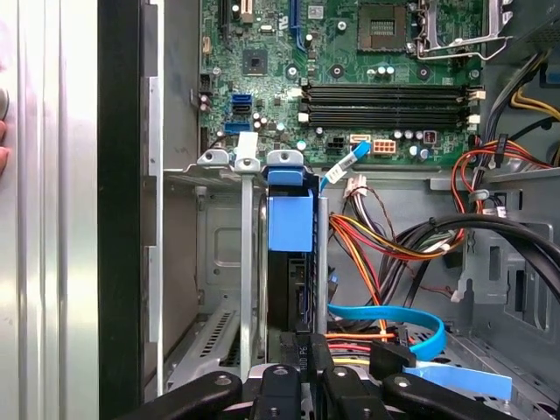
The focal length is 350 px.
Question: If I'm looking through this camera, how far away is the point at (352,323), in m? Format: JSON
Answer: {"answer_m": 0.256}

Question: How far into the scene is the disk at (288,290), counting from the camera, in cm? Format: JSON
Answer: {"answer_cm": 17.1}

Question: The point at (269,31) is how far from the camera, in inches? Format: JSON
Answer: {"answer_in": 11.8}

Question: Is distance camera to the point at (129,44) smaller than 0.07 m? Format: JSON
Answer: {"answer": false}

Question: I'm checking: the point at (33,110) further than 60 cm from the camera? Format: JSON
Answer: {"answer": false}

